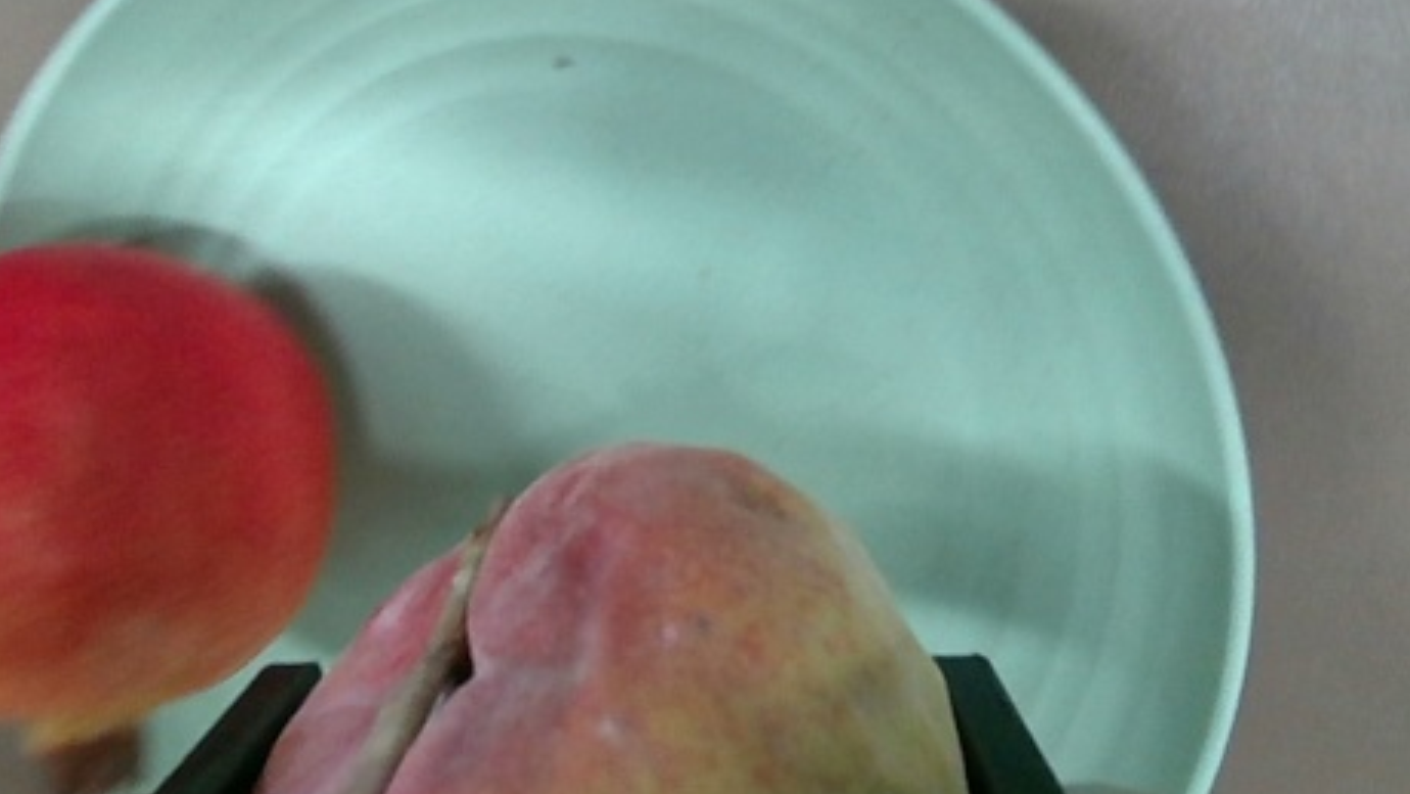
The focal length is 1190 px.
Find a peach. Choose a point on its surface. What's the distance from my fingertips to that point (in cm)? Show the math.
Where the fingertips would meet: at (628, 700), depth: about 16.4 cm
Peach: at (675, 777), depth: about 10.3 cm
Forward = object depth - fingertip depth = 10.3 - 16.4 = -6.1 cm
Right of the fingertips: about 0.8 cm
Down from the fingertips: about -1.6 cm
Straight-line distance = sqrt(forward^2 + right^2 + down^2) = sqrt((-6.1)^2 + 0.8^2 + (-1.6)^2) = 6.4 cm
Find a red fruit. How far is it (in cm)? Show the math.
Position in the image: (68, 470)
Edges: (7, 718), (136, 251)
Apparent size = sqrt((136 - 7)^2 + (718 - 251)^2) = 484 px
Physical size: about 7.2 cm
Distance from the camera = focal length * physical size / apparent size = 1190 * 7.2 / 484 = 17.7 cm
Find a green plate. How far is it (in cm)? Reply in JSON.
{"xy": [608, 139], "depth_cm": 20.3}
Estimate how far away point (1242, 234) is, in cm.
18.7
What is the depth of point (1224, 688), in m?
0.17
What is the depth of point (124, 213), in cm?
21.8
